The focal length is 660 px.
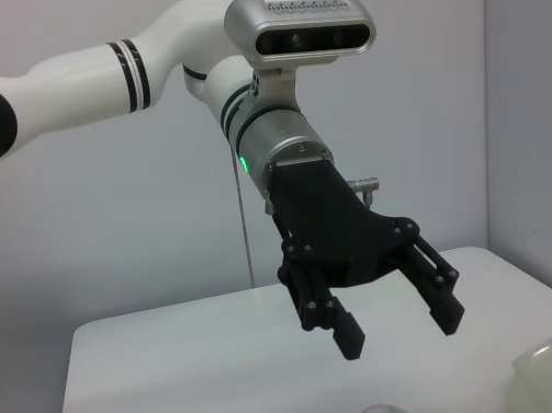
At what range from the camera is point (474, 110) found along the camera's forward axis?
95.4 cm

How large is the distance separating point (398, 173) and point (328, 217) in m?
0.555

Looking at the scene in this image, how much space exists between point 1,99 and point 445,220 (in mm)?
699

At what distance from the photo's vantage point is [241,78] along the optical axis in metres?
0.525

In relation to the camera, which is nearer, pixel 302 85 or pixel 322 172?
pixel 322 172

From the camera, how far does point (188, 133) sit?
880 mm

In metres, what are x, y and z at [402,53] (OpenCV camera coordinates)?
(0.169, -0.206, 0.908)

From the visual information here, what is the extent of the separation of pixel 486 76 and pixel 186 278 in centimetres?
50.3

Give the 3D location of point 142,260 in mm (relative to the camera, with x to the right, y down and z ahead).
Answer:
(-185, 74, 914)

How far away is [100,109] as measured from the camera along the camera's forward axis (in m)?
0.505

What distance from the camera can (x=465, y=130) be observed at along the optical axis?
3.151 feet

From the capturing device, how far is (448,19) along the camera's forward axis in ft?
2.980

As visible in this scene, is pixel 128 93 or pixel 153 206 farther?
pixel 153 206

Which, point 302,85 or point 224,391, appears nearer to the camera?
point 224,391

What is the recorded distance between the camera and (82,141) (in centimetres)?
85.2

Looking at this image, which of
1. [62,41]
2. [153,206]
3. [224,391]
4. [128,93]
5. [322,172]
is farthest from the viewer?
[153,206]

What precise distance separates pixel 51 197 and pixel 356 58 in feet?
1.445

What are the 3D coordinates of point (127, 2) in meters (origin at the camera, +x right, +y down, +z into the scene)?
(-0.178, -0.245, 0.809)

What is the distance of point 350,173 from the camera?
94.6 centimetres

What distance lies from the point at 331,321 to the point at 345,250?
0.147 feet

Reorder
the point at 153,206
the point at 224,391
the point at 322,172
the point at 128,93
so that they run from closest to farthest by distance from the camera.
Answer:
the point at 322,172, the point at 128,93, the point at 224,391, the point at 153,206

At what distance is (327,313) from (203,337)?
1.488 ft

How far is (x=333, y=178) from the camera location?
1.479 ft
